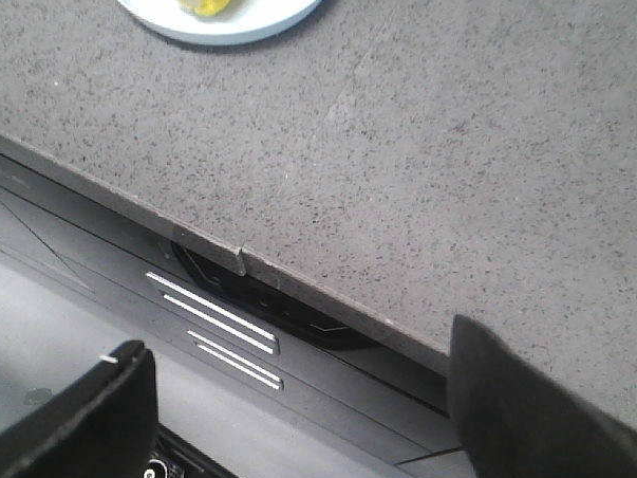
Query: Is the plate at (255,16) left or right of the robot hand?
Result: left
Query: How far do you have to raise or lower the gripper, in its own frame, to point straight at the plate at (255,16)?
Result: up by 84 millimetres
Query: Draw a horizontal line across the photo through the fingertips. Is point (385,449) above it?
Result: no
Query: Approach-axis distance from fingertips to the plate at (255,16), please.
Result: approx. 316 millimetres
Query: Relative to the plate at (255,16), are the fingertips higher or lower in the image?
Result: lower
